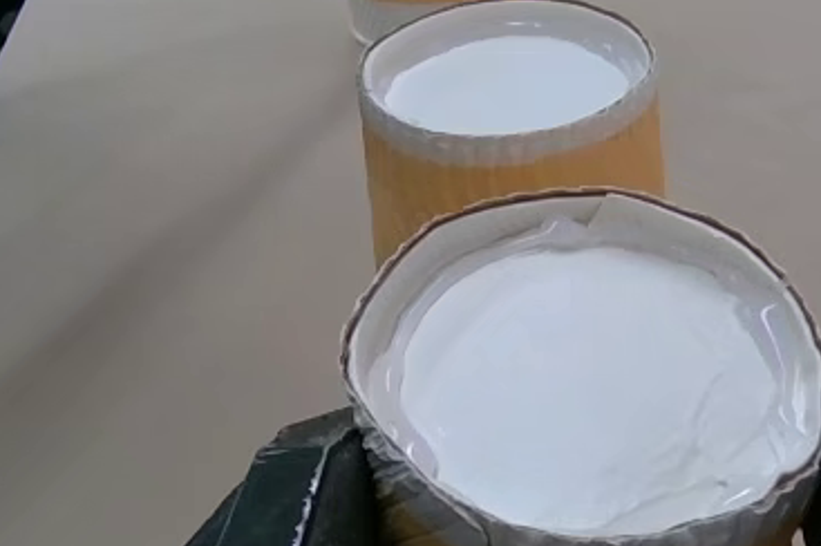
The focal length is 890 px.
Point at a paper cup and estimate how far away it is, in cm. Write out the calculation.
Pixel: (587, 379)
Opposite edges: (385, 526), (818, 471)
Size in the image = √((818 - 385)² + (526 - 471)²) = 436 px
True size ≈ 4.4 cm
Depth = focal length × true size / size in the image = 890 × 4.4 / 436 = 9.0 cm
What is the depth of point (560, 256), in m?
0.112
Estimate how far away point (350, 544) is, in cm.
8.2
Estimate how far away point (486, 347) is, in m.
0.101
